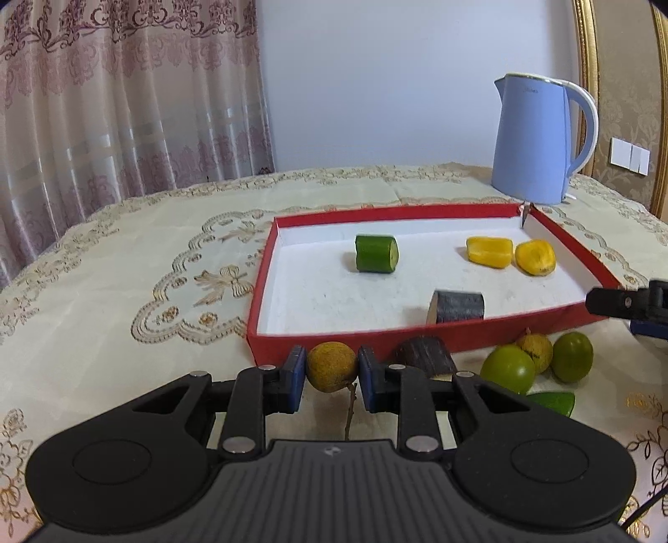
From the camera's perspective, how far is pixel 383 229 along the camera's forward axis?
0.342 meters

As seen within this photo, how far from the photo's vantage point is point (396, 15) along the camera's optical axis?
840mm

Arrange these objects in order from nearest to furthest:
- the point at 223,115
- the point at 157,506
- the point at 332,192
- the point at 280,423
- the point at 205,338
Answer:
the point at 157,506 → the point at 280,423 → the point at 205,338 → the point at 332,192 → the point at 223,115

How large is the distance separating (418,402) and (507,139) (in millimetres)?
545

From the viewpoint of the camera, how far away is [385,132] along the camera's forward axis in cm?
112.6

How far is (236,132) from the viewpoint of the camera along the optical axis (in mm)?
1156

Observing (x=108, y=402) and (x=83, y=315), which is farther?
(x=83, y=315)

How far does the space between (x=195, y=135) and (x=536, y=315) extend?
3.637 feet

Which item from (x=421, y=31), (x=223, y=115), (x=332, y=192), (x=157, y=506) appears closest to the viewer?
(x=157, y=506)

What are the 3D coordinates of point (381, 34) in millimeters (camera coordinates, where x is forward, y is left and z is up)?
(906, -188, 918)

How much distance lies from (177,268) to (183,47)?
0.932 meters

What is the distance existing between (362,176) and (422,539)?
586 mm

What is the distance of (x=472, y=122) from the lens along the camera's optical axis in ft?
3.252

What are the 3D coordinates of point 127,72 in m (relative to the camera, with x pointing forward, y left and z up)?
(0.658, 0.637, 0.640)

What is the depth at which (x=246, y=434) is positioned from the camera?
0.065 meters

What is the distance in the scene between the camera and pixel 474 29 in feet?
2.459

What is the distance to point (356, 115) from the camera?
1125 millimetres

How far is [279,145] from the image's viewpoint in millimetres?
1293

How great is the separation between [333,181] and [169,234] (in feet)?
0.985

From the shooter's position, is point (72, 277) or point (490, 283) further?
point (72, 277)

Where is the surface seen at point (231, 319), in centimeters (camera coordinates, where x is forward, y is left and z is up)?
(24.4, 8.2, -3.4)

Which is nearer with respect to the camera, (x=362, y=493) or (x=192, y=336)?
(x=362, y=493)

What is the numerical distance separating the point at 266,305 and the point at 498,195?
44.8 centimetres
